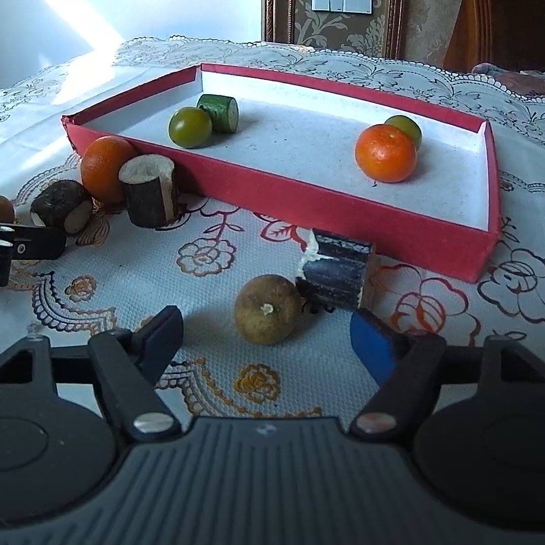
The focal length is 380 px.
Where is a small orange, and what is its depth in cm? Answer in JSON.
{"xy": [384, 154], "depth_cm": 24.0}
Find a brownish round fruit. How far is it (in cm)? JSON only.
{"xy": [269, 309], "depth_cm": 14.7}
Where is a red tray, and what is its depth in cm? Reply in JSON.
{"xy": [327, 212], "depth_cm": 20.0}
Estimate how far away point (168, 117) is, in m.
0.354
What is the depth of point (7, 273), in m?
0.134
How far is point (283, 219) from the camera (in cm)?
22.2
